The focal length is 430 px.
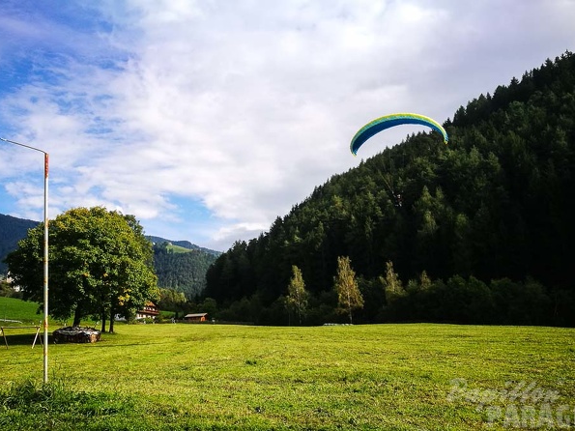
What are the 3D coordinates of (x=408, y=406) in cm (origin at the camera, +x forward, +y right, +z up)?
(1229, 338, -538)

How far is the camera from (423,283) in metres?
70.0

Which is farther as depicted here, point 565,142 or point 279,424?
point 565,142

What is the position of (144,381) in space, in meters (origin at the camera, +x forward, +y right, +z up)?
(17.31, -5.83, -6.75)

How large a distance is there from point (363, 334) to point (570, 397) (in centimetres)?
2800

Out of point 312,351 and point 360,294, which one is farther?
point 360,294

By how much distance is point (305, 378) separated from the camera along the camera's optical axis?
1725 cm

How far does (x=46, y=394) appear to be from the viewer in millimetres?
12190

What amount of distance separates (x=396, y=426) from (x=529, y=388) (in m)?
6.52

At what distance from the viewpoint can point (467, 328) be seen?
43661 millimetres

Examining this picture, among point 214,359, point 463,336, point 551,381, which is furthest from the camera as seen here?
point 463,336

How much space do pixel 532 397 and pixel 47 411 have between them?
13687 millimetres

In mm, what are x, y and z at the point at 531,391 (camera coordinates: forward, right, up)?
(13736, 7575, -5486)

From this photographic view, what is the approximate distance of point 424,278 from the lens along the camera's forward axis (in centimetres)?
7150

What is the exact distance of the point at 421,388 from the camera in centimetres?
1462

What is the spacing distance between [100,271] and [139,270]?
507 centimetres

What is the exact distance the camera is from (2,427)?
32.7ft

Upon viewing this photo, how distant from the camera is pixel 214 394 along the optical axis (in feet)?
46.4

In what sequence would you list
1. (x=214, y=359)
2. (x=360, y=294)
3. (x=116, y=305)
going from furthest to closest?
1. (x=360, y=294)
2. (x=116, y=305)
3. (x=214, y=359)

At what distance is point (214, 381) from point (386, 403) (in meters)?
7.34

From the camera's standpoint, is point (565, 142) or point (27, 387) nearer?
point (27, 387)

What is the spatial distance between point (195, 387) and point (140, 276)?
32.8 metres

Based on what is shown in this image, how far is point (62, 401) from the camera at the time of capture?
1182 centimetres
